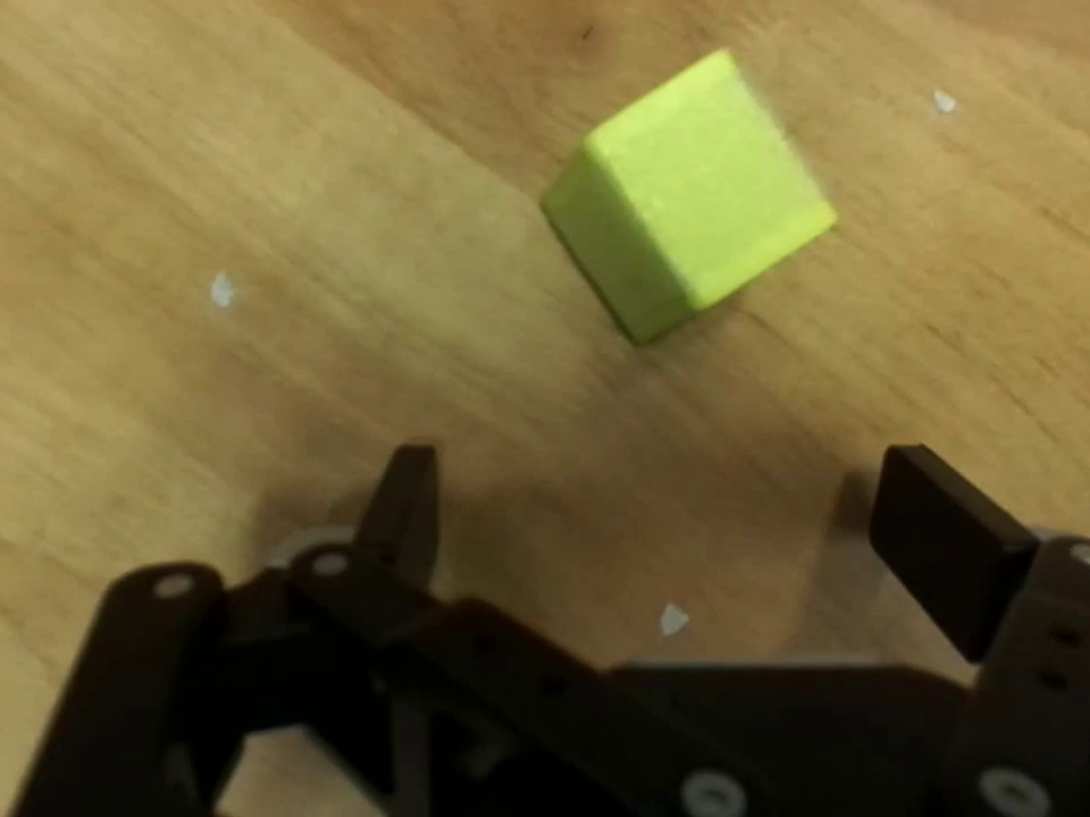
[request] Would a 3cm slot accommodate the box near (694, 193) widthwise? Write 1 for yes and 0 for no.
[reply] 0
